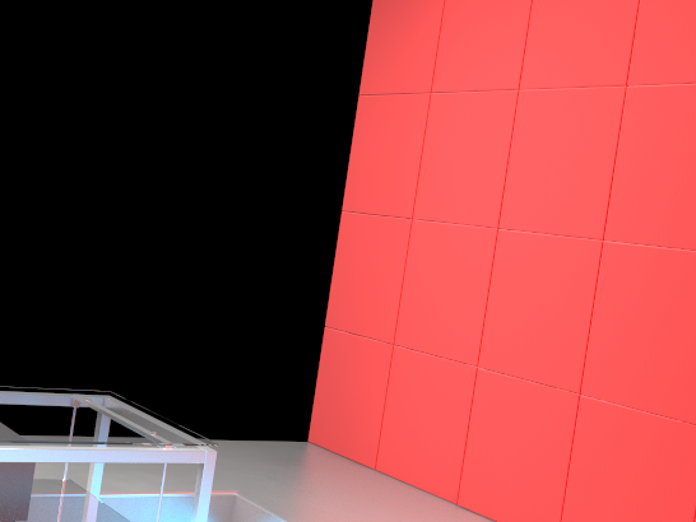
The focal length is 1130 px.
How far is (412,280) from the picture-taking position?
14.4ft

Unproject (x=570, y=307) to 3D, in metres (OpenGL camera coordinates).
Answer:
(0.73, -0.15, -3.69)

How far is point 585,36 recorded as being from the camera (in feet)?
12.4

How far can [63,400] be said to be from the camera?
98.6 inches

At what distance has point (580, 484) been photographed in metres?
3.58

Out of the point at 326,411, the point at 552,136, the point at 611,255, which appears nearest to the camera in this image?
the point at 611,255

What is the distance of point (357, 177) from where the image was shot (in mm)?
4764

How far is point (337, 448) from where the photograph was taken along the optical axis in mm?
4670

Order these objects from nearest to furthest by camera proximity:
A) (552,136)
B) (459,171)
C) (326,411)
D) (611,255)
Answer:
(611,255)
(552,136)
(459,171)
(326,411)

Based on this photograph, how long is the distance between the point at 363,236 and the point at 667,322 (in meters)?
1.61

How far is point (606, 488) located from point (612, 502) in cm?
5

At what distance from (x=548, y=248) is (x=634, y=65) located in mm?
664

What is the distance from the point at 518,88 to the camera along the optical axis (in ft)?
13.2

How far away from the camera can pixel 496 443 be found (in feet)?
12.8

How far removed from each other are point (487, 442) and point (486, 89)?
128 cm

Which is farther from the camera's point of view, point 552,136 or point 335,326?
point 335,326

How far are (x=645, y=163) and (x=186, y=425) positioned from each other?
6.88 ft

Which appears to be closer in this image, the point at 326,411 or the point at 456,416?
the point at 456,416

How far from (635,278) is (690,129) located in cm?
48

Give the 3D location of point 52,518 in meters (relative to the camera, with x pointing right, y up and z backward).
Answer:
(-0.60, -0.53, -2.32)

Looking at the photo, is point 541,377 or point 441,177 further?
point 441,177

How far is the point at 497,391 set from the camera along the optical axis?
155 inches

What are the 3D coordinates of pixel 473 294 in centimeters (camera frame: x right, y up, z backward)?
(45, -12, -409)
